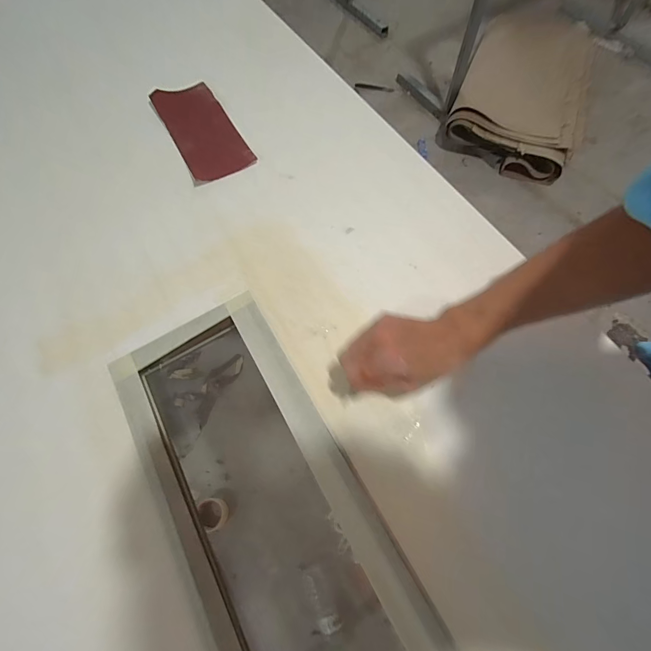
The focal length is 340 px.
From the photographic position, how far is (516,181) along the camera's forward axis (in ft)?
5.340

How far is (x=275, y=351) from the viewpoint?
39.8cm

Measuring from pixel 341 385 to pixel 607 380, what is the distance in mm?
298

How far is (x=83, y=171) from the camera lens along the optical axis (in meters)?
0.587

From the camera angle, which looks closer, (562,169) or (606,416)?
(606,416)

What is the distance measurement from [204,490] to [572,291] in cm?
117.8

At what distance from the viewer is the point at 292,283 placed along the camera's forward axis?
43.2 cm

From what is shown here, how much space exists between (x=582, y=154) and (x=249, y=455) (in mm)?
2149

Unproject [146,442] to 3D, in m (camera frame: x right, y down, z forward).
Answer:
(-0.192, 0.125, 0.365)

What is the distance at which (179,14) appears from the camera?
2.194 feet

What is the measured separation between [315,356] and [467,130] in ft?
5.436

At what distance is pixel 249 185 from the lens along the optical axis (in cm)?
50.7

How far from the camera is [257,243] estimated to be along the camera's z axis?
0.465 metres

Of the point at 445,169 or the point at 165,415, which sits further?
the point at 445,169

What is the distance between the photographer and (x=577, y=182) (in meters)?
1.578

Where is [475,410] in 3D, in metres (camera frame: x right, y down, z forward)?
(0.159, 0.090, 0.362)

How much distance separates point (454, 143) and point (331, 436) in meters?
1.787

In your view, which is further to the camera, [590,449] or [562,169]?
[562,169]

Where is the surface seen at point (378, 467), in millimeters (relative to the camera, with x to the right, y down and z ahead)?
(53, 142, 342)

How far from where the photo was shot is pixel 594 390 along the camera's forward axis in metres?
0.384

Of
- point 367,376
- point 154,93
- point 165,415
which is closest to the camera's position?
point 367,376

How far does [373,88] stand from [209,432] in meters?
1.987

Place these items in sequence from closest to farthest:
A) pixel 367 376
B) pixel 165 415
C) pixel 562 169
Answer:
pixel 367 376
pixel 165 415
pixel 562 169
